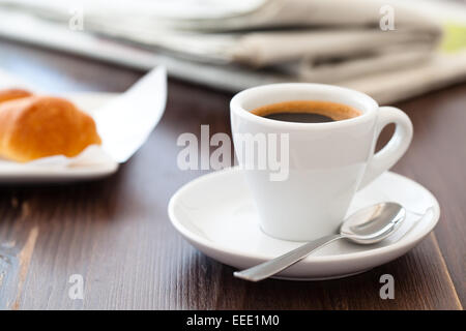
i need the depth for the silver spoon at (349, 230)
0.439 meters

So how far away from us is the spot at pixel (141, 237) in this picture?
0.461 meters

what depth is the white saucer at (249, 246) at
0.439 meters

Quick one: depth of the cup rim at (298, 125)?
0.410 meters

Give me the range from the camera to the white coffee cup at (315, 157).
0.418 meters

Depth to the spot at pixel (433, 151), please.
0.582 meters

